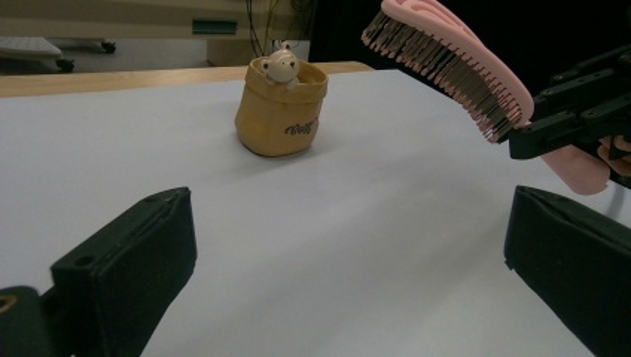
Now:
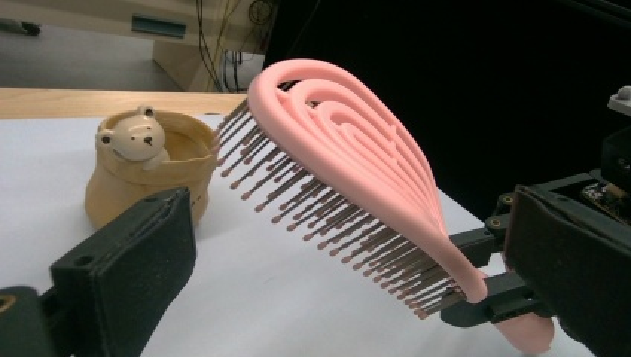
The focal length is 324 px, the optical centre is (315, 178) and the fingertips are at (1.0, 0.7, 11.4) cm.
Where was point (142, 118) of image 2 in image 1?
[285, 50]
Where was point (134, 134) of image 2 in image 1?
[283, 60]
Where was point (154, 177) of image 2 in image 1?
[291, 97]
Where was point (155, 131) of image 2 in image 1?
[294, 59]
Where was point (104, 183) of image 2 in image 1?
[255, 107]
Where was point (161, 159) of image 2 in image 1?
[296, 82]
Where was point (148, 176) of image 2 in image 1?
[287, 95]
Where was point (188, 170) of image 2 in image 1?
[312, 92]
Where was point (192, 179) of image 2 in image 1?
[313, 100]
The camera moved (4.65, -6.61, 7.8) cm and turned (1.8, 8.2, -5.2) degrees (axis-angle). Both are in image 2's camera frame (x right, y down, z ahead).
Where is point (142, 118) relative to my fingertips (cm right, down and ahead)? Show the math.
Match in image 1: (285, 50)
Lens distortion: small
Corrected for the turn = (285, 50) rotated by (-1.8, -8.2, 5.2) degrees = (250, 55)
Parallax in x = 250 - 142 = 108 px
Pixels from centre = 250 - 315 = -65 px
Depth = (focal length * move right - pixels from centre * move ahead) / parallax = (324 * 4.65 - (-65) * 7.8) / 108 = (1506.6 - (-507)) / 108 = 2013.6 / 108 = 18.6 cm
Right of the camera = (x - centre x) * depth / focal length = (142 - 315) * 18.6 / 324 = -9.9 cm
Down from the camera = (y - centre y) * depth / focal length = (118 - 178) * 18.6 / 324 = -3.4 cm
From the fingertips = (right, down, depth) - fingertips = (-9.9, -3.4, 18.6) - (1.0, 0.7, 11.4) = (-10.9, -4.1, 7.2) cm
Would closing now pinch that exact spot? no
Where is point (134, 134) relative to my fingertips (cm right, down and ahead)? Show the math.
Match in image 1: (283, 60)
Lens distortion: small
Corrected for the turn = (283, 60) rotated by (-1.8, -8.2, 5.2) degrees = (247, 64)
Parallax in x = 247 - 134 = 113 px
Pixels from centre = 247 - 315 = -68 px
Depth = (focal length * move right - pixels from centre * move ahead) / parallax = (324 * 4.65 - (-68) * 7.8) / 113 = (1506.6 - (-530.4)) / 113 = 2037 / 113 = 18.0 cm
Right of the camera = (x - centre x) * depth / focal length = (134 - 315) * 18.0 / 324 = -10.1 cm
Down from the camera = (y - centre y) * depth / focal length = (134 - 178) * 18.0 / 324 = -2.4 cm
From the fingertips = (right, down, depth) - fingertips = (-10.1, -2.4, 18.0) - (1.0, 0.7, 11.4) = (-11.1, -3.1, 6.6) cm
Would closing now pinch that exact spot? no
